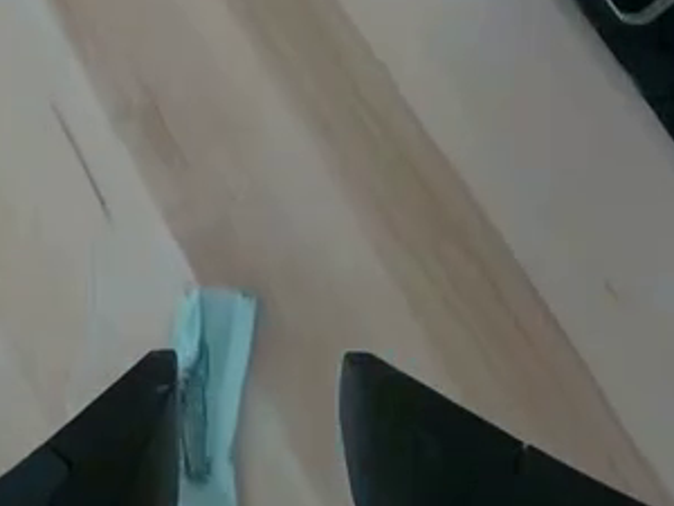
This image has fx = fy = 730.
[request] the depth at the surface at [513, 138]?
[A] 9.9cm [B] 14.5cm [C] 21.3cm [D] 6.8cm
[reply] [C] 21.3cm
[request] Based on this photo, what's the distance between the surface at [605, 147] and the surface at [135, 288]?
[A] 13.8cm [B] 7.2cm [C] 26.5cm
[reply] [A] 13.8cm
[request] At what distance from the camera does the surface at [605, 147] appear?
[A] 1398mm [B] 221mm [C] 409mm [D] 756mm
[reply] [B] 221mm
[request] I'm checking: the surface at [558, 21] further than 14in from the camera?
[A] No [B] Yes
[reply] [A] No
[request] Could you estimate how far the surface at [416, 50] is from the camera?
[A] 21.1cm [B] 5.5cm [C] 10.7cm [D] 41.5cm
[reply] [A] 21.1cm
